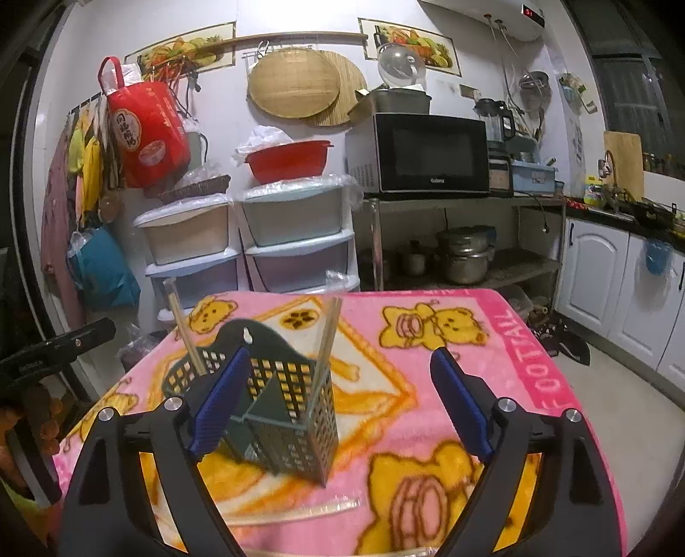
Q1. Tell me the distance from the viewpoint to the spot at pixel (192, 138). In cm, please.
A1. 80.4

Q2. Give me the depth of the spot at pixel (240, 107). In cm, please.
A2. 86.0

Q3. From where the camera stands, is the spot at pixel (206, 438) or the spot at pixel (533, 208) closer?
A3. spot at pixel (206, 438)

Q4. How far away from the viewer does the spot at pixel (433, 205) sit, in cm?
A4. 78.5

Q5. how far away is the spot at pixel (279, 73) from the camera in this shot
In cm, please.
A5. 81.9

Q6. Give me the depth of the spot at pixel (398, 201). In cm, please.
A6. 75.5

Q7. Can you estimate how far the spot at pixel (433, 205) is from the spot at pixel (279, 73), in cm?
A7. 83.4

